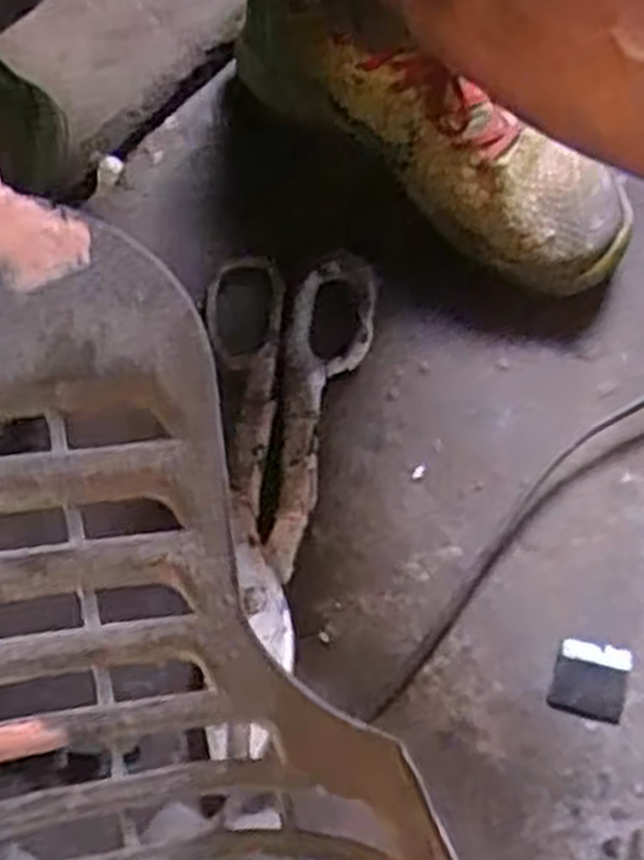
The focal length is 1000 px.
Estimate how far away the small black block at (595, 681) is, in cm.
48.1
